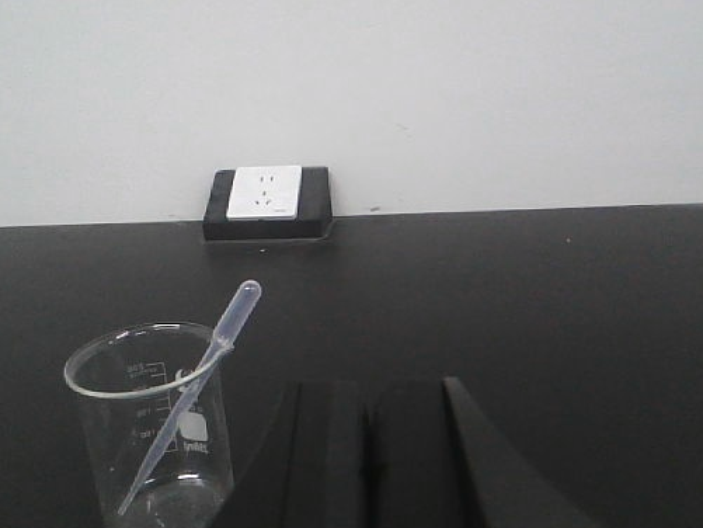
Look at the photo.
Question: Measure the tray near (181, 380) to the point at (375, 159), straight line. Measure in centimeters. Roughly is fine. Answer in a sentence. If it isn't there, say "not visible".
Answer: not visible

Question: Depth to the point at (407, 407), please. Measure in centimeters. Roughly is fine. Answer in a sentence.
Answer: I'd say 11 centimeters.

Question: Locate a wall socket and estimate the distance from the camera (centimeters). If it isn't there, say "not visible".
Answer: (268, 198), 84 centimeters

